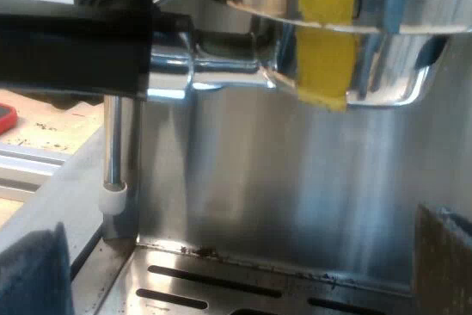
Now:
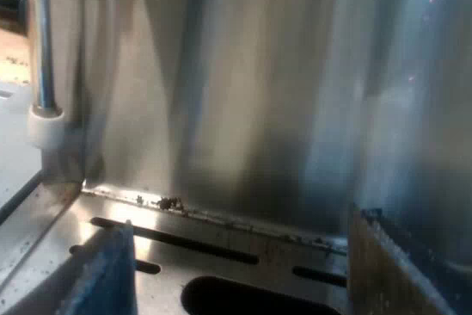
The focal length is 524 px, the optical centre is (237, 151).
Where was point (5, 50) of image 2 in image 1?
[33, 116]
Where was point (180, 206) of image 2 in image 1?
[216, 254]
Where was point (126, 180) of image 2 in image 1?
[171, 234]
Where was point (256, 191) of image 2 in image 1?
[275, 239]
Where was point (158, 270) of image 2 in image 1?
[206, 306]
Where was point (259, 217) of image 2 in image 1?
[278, 259]
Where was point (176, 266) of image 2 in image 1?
[219, 301]
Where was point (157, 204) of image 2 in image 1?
[197, 253]
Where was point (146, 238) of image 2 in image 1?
[192, 281]
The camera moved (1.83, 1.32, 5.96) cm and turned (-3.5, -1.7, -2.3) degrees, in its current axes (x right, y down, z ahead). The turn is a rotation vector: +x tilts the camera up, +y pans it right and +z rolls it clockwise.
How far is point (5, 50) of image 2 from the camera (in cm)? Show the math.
In image 1: (33, 116)
Lens distortion: small
With the camera's turn undone = (33, 116) rotated by (3.5, 1.7, 2.3) degrees = (52, 76)
Shift in x = 52 − 5 = 47 px
Pixels from centre = 52 − 237 = -185 px
Depth = (focal length × move right − pixels from centre × move ahead) / shift = (524 × 1.83 − (-185) × 5.96) / 47 = (958.92 − (-1102.6)) / 47 = 2061.52 / 47 = 43.9 cm
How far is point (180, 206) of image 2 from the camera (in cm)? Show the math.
In image 1: (216, 254)
Lens distortion: small
With the camera's turn undone = (216, 254) rotated by (3.5, 1.7, 2.3) degrees = (228, 220)
Shift in x = 228 − 180 = 48 px
Pixels from centre = 228 − 237 = -9 px
Depth = (focal length × move right − pixels from centre × move ahead) / shift = (524 × 1.83 − (-9) × 5.96) / 48 = (958.92 − (-53.64)) / 48 = 1012.56 / 48 = 21.1 cm
